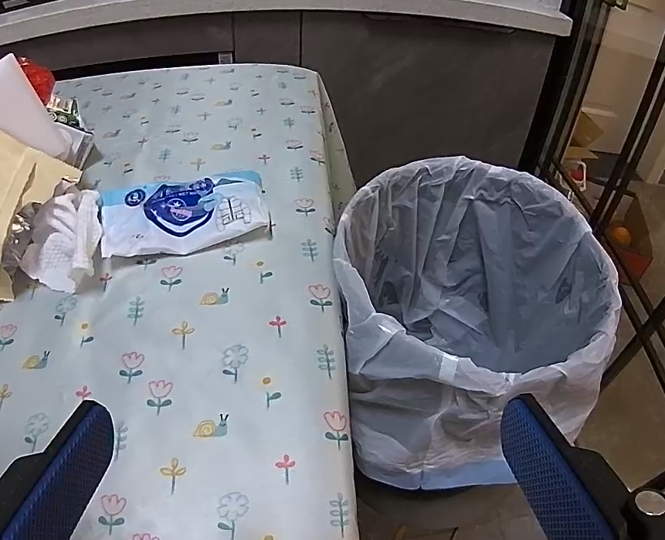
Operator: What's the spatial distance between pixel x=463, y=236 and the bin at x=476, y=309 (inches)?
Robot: 4.4
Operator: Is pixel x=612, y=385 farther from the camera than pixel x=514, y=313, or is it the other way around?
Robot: pixel x=612, y=385
